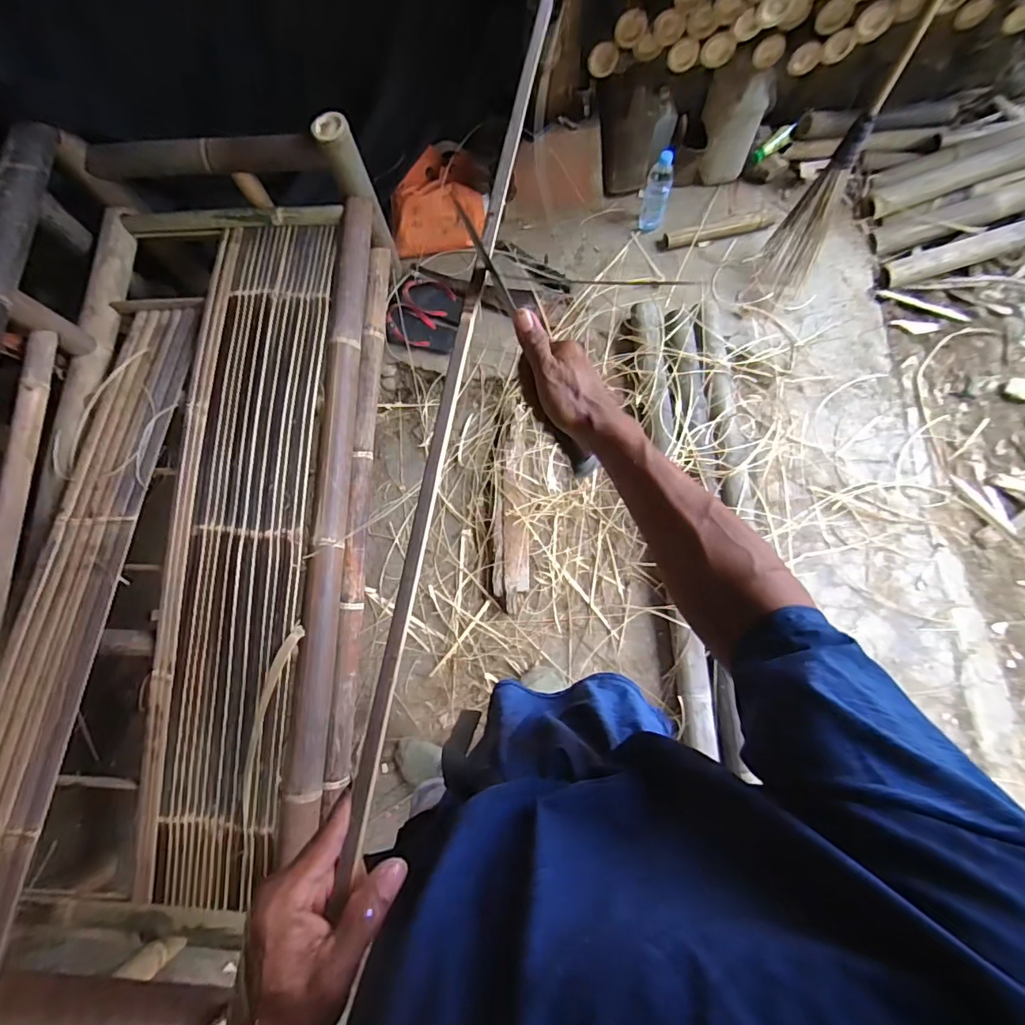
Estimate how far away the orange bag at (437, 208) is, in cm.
146.0
